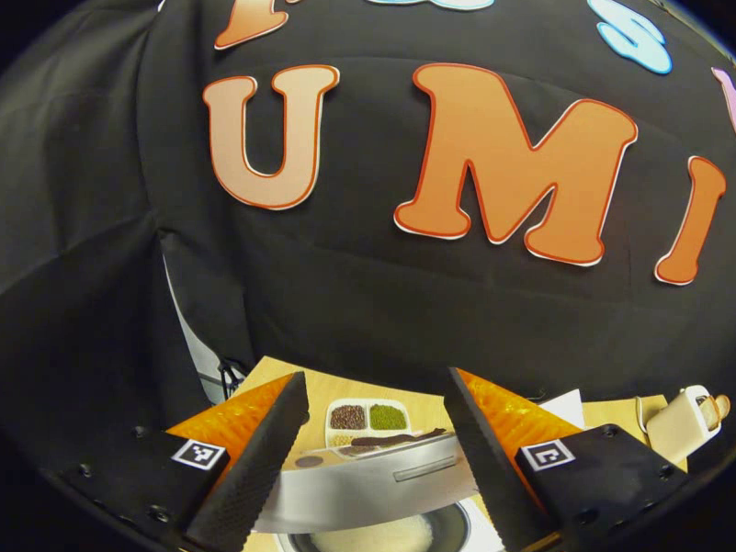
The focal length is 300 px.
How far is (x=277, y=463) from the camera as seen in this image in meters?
0.09

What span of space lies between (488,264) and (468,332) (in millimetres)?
161

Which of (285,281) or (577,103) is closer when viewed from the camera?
(577,103)

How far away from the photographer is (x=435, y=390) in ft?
2.10

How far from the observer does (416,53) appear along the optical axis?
315 millimetres

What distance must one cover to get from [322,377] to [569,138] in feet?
2.34

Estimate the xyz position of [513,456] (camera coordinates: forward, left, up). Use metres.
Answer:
(0.071, -0.047, -0.069)

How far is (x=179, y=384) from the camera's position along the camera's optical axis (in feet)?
2.64

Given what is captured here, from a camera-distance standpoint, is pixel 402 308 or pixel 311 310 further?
pixel 311 310

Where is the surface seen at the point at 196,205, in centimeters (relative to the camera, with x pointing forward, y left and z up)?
(62.1, 42.8, 19.3)

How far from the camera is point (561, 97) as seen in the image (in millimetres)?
290

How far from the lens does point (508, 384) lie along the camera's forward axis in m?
0.57

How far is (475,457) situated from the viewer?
0.291 feet

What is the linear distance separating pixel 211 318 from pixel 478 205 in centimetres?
81.5

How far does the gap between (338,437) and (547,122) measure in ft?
2.26

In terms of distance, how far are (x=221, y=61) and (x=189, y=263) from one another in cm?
59.0

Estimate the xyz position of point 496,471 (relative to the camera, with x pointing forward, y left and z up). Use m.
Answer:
(0.068, -0.040, -0.072)

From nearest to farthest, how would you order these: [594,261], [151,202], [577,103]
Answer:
[577,103] < [594,261] < [151,202]

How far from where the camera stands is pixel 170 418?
0.74 metres

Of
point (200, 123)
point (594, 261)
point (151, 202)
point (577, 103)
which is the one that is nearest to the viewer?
point (577, 103)

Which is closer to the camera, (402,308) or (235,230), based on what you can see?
(402,308)

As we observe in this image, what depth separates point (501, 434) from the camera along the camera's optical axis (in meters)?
0.09

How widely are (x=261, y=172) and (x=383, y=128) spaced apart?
25.3 centimetres
